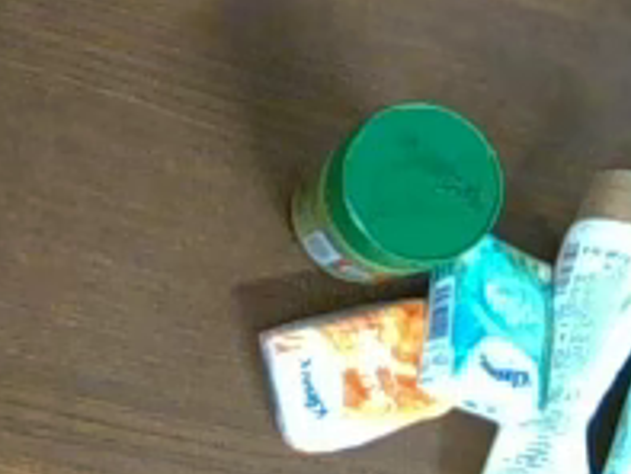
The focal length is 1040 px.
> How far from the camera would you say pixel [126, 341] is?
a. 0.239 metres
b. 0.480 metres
b. 0.480 metres
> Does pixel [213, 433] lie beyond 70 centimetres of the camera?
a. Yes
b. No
b. No
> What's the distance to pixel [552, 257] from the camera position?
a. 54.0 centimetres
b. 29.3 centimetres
a. 54.0 centimetres
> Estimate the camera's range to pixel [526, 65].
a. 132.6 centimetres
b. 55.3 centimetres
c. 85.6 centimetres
b. 55.3 centimetres
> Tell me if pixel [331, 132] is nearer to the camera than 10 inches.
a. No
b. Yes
a. No
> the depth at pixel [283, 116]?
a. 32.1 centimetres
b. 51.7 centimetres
b. 51.7 centimetres
